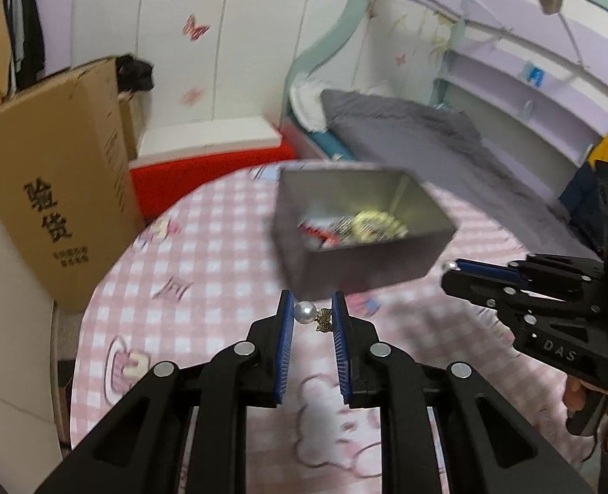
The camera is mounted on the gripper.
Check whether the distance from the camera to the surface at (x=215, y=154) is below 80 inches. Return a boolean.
True
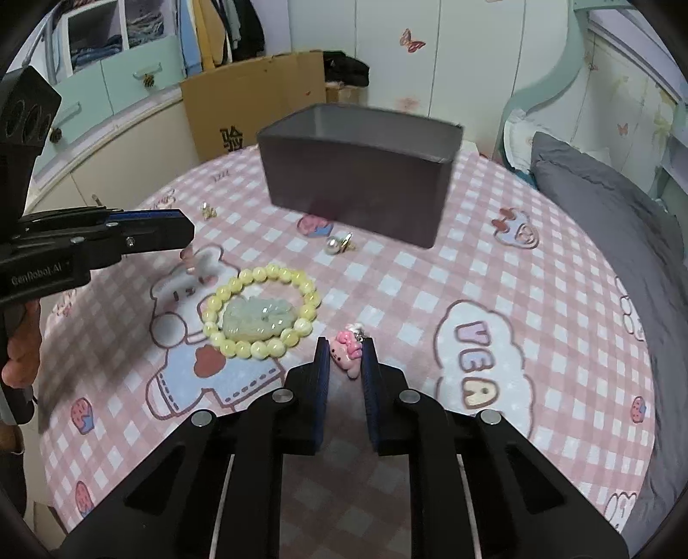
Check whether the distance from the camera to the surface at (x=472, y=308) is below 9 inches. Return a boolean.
True
